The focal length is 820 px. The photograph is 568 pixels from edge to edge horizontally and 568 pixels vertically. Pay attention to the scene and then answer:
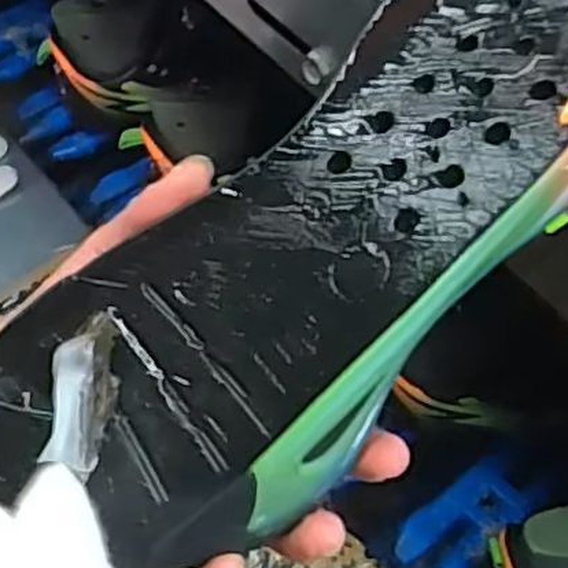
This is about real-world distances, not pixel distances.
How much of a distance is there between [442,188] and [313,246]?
0.142 feet

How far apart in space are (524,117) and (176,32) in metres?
0.544

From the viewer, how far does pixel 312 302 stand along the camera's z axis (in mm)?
256

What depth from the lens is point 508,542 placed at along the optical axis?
50.8 cm

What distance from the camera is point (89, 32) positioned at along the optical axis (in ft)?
2.387

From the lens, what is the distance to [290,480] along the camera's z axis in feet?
0.772

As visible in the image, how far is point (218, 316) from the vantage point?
27.0 cm

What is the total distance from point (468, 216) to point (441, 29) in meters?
0.068

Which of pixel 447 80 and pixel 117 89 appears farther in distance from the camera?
pixel 117 89

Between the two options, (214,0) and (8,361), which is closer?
(8,361)

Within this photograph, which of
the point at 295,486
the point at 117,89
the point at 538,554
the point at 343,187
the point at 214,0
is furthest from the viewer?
the point at 117,89

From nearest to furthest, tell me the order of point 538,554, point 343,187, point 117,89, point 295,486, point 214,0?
1. point 295,486
2. point 343,187
3. point 214,0
4. point 538,554
5. point 117,89

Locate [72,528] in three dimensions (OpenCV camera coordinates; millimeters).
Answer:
(-55, 63, 208)

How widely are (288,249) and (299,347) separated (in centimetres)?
3.3

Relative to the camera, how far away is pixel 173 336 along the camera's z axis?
272mm

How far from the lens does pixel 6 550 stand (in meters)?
0.195

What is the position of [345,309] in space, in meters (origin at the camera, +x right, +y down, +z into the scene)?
(0.018, 0.008, 0.250)

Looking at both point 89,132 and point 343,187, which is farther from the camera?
point 89,132

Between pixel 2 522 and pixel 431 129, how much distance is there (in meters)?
0.169

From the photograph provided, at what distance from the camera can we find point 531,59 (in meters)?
0.256

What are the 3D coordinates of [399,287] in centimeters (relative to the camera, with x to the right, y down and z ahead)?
(3.4, 0.1, 24.2)

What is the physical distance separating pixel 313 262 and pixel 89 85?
55.7cm

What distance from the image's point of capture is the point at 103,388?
266 mm
